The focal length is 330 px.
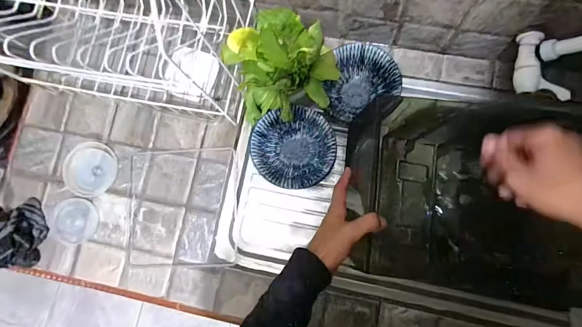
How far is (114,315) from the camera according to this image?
4.884 feet

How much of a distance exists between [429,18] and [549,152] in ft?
1.132

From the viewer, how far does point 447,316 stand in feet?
1.895

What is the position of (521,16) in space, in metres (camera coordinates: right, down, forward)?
(0.364, -0.232, 0.511)

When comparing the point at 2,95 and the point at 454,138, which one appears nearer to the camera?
the point at 454,138

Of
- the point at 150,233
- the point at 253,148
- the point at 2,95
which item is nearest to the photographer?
the point at 253,148

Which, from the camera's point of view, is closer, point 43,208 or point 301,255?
point 301,255

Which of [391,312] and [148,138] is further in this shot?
[148,138]

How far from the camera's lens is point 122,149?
0.694 meters

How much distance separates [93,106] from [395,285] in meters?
0.700

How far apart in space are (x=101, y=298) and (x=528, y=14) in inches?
69.46

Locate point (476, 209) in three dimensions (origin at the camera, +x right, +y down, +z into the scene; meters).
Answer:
(0.337, 0.084, 0.590)

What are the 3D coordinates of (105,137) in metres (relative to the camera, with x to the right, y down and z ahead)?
(-0.381, -0.054, 0.702)

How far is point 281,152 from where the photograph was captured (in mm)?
639

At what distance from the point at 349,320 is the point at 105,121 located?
62.5cm

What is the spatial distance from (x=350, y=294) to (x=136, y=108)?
55.4cm

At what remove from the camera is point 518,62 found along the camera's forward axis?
544 mm

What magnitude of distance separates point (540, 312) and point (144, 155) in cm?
77.1

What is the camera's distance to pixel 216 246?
0.649 metres

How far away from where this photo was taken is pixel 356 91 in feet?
2.102

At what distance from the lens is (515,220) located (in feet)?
1.848

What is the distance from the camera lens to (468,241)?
59.0cm

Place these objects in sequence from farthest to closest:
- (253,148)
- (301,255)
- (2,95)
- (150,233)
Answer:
(2,95), (150,233), (253,148), (301,255)
